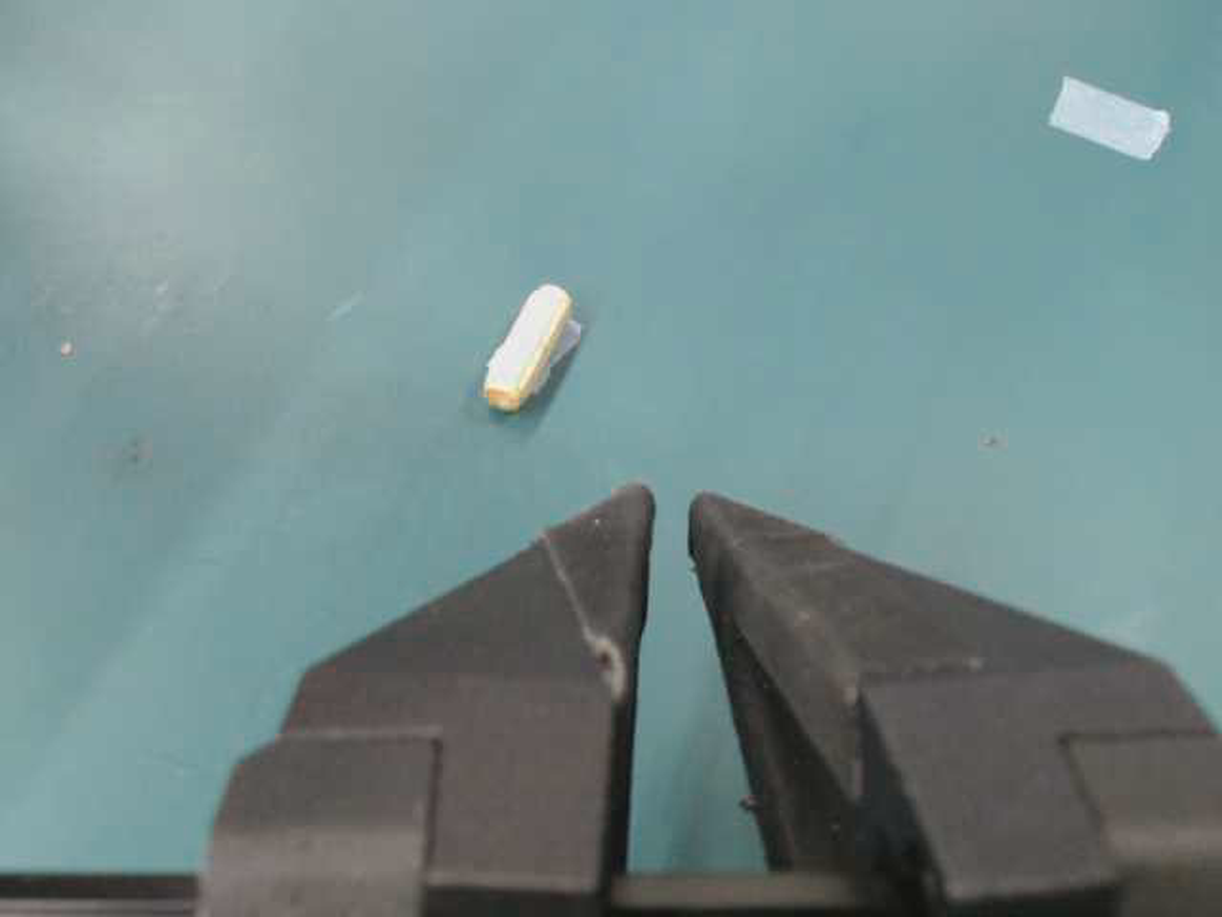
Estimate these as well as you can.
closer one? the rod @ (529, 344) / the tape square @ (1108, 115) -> The rod is closer.
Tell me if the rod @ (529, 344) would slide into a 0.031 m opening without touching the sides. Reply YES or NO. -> YES
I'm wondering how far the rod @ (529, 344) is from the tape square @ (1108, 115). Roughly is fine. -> Around 18 cm.
